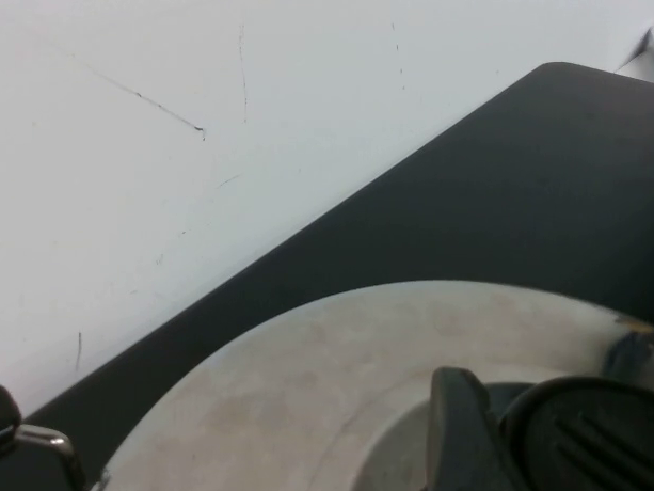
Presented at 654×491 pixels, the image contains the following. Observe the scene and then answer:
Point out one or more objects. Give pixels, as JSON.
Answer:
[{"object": "knob", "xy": [589, 441]}]

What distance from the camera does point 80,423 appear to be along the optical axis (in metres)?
0.383

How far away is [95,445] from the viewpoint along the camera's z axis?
36.6 centimetres

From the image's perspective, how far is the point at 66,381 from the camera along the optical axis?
414mm

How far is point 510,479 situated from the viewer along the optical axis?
7.6 centimetres

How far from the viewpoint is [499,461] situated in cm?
8.0

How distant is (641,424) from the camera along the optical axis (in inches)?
4.55
